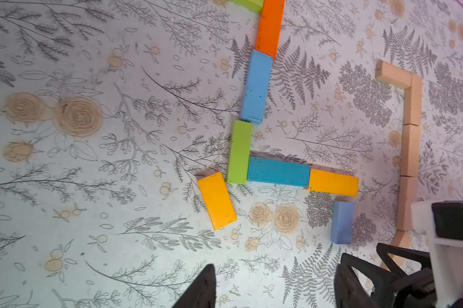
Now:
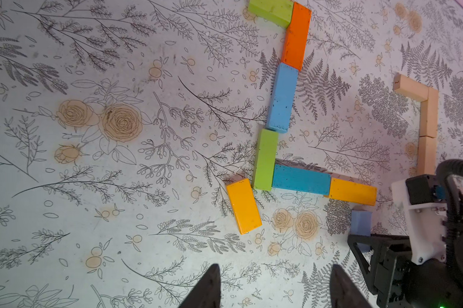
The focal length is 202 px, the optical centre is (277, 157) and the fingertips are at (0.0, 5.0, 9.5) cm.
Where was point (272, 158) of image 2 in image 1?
[247, 150]
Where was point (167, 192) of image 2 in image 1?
[133, 189]
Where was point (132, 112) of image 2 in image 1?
[91, 105]
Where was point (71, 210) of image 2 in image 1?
[25, 211]
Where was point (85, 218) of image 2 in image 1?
[42, 219]
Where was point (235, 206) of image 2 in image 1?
[208, 202]
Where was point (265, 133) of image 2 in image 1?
[238, 124]
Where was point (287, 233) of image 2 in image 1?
[265, 228]
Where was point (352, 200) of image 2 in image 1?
[333, 191]
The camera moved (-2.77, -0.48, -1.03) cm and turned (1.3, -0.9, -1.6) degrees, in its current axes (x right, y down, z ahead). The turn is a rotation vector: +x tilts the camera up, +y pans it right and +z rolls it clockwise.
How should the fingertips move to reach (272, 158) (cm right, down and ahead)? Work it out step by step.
In image 1: (247, 150)
Lens distortion: small
Without the rotation = (247, 150) rotated by (-1.3, 0.9, 1.6) degrees = (250, 154)
Shift in x = 250 - 272 = -22 px
Pixels from centre = 250 - 277 = -27 px
Depth = (focal length * move right - pixels from centre * move ahead) / shift = (202 * (-2.77) - (-27) * (-1.03)) / (-22) = (-559.54 - 27.81) / (-22) = -587.35 / (-22) = 26.7 cm
Right of the camera = (x - centre x) * depth / focal length = (272 - 277) * 26.7 / 202 = -0.7 cm
Down from the camera = (y - centre y) * depth / focal length = (158 - 157) * 26.7 / 202 = 0.1 cm
Offset = (right, down, depth) - fingertips = (-0.7, 0.1, 26.7) - (0.0, 5.0, 9.5) = (-0.7, -4.9, 17.2) cm
Between the fingers? no
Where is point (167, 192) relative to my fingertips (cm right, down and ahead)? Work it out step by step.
In image 1: (133, 189)
Lens distortion: small
Without the rotation = (133, 189) rotated by (-1.3, 0.9, 1.6) degrees = (136, 189)
Shift in x = 136 - 167 = -31 px
Pixels from centre = 136 - 277 = -141 px
Depth = (focal length * move right - pixels from centre * move ahead) / shift = (202 * (-2.77) - (-141) * (-1.03)) / (-31) = (-559.54 - 145.23) / (-31) = -704.77 / (-31) = 22.7 cm
Right of the camera: about -12.3 cm
Down from the camera: about 3.7 cm
Offset = (right, down, depth) - fingertips = (-12.3, 3.7, 22.7) - (0.0, 5.0, 9.5) = (-12.3, -1.3, 13.2) cm
Between the fingers? no
